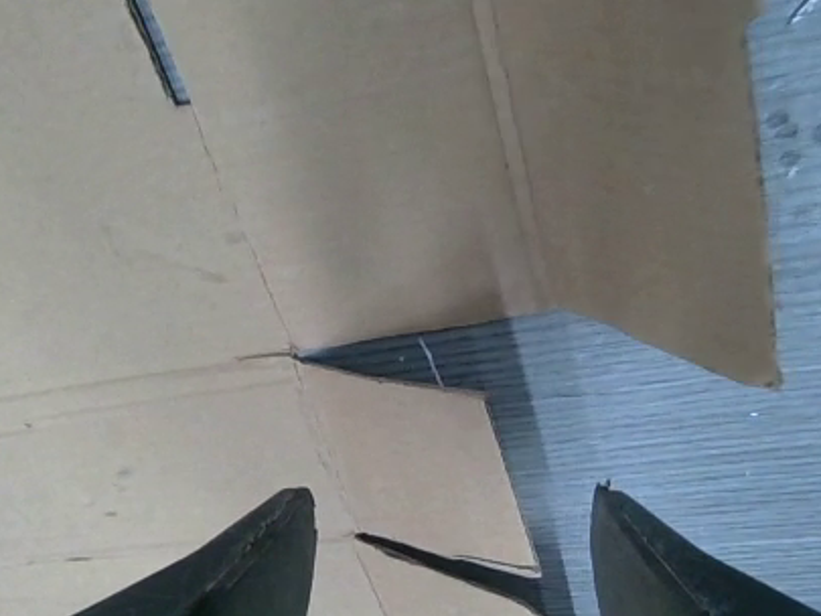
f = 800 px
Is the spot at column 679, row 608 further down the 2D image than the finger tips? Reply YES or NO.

YES.

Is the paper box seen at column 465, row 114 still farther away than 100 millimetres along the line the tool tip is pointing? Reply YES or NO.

NO.

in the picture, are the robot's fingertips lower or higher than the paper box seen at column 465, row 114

Lower.

